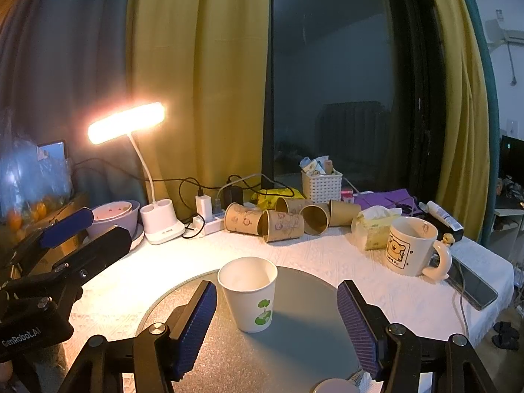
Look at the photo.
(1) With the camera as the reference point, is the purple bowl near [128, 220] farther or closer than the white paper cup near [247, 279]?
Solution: farther
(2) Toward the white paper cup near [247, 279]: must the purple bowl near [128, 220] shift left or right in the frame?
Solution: right
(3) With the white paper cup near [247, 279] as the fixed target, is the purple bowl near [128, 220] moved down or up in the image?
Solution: down
